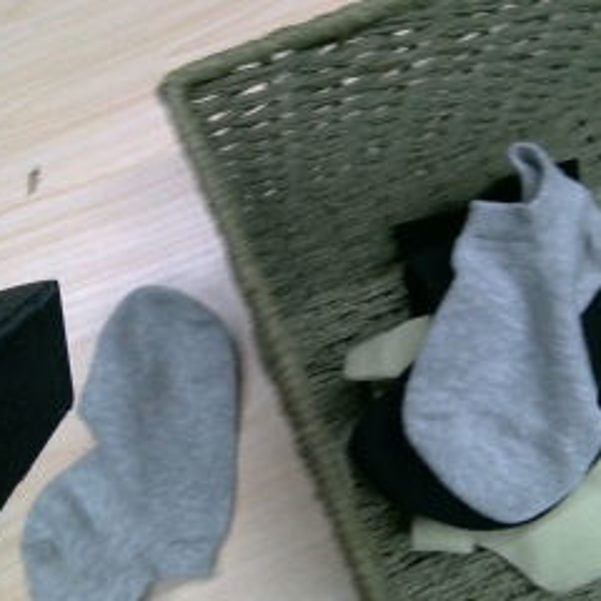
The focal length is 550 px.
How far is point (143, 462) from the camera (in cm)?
24.5
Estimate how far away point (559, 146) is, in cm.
27.1
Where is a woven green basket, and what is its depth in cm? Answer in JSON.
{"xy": [351, 121], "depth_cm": 21.1}
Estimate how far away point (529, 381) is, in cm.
20.2
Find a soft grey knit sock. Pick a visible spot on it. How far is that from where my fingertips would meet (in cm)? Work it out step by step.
Where the fingertips would meet: at (346, 310), depth ≈ 11.2 cm
Soft grey knit sock: at (507, 424), depth ≈ 20.5 cm
Ahead = object depth - fingertip depth = 20.5 - 11.2 = 9.3 cm
Right of the fingertips ≈ 6.9 cm
Down from the fingertips ≈ 4.5 cm
Total distance = sqrt(ahead^2 + right^2 + down^2) = sqrt(9.3^2 + 6.9^2 + 4.5^2) = 12.4 cm
